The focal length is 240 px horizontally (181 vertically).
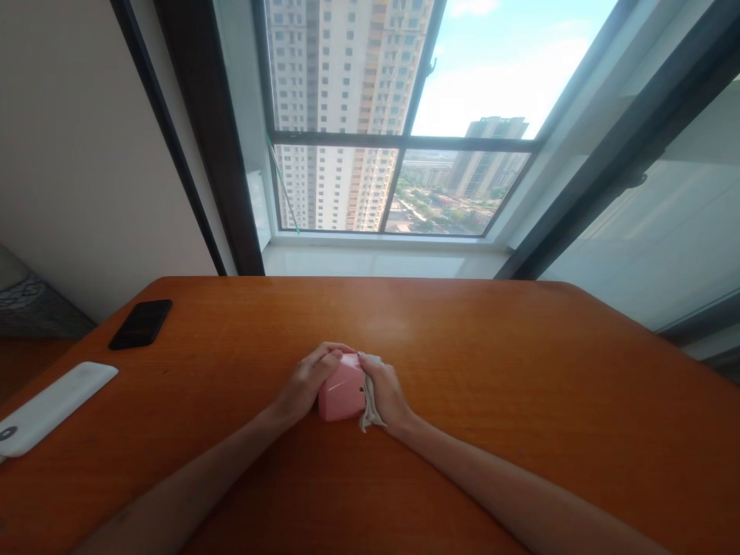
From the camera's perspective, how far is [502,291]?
2.370 feet

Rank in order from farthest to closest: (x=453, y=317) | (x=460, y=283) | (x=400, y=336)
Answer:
1. (x=460, y=283)
2. (x=453, y=317)
3. (x=400, y=336)

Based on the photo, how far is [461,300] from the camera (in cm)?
65.7

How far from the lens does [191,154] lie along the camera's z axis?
43.4cm

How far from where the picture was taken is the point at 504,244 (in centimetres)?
261.5

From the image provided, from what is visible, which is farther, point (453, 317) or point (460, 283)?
point (460, 283)

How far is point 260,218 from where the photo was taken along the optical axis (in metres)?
1.85

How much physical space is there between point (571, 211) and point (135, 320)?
1194 millimetres

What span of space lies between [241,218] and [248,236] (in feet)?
0.24

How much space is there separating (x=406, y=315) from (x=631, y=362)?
1.391 ft

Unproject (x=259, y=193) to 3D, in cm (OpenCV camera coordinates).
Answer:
(-86.9, -87.0, 172.9)

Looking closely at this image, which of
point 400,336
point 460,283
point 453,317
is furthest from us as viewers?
point 460,283

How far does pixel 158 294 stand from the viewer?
0.54m

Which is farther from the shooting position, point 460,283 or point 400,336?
point 460,283

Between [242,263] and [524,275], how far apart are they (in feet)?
3.26

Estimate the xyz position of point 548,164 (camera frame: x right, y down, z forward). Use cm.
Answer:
(126.9, -109.5, 199.3)

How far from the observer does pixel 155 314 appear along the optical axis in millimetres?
472

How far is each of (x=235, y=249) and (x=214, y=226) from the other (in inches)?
5.10

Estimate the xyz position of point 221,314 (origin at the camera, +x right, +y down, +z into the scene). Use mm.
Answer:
(-342, 113, 497)

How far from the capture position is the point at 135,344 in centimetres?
40.4

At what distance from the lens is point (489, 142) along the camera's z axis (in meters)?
2.17

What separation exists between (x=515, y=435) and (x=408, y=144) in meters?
2.21
